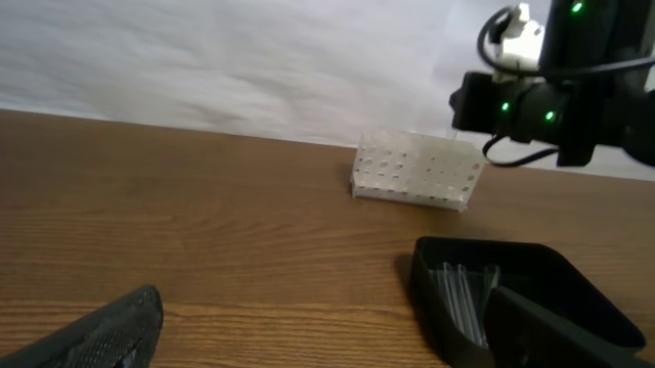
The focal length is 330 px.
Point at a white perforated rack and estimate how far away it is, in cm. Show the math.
Pixel: (420, 169)
Endpoints: (355, 160), (478, 178)
Size in the image = sqrt((478 - 355)^2 + (178 - 160)^2) = 124 px
Physical size: about 19.2 cm
Depth = focal length * physical size / size in the image = 330 * 19.2 / 124 = 51.1 cm
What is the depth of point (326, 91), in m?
0.602
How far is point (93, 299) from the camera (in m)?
0.284
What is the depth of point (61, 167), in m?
0.443
